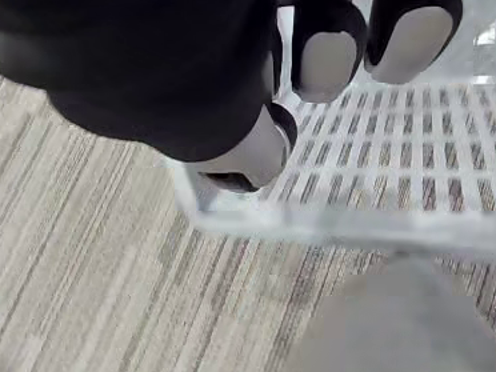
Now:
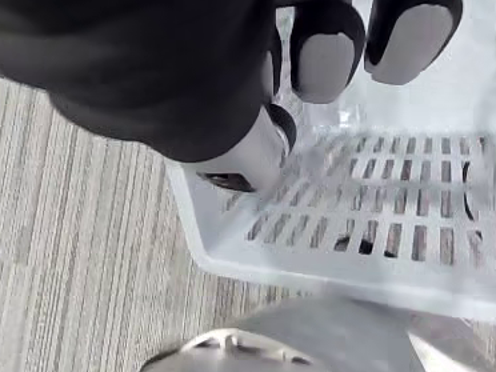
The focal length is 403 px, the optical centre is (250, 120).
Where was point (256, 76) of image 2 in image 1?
on the gripper
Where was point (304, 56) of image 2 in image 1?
on the gripper
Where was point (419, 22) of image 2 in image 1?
on the gripper
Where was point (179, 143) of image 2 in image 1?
on the gripper
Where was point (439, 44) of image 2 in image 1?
on the gripper
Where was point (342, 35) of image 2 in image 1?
on the gripper
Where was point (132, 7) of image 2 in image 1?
on the gripper
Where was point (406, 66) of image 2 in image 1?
on the gripper
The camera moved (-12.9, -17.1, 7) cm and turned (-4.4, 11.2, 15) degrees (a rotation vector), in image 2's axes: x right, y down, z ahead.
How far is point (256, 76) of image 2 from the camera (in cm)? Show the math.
Same point in image 1: it moves with the camera, so can't triangulate
Depth by eye ≈ 7.7 cm
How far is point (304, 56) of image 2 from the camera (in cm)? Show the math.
Same point in image 1: it moves with the camera, so can't triangulate
Depth by eye ≈ 9.3 cm
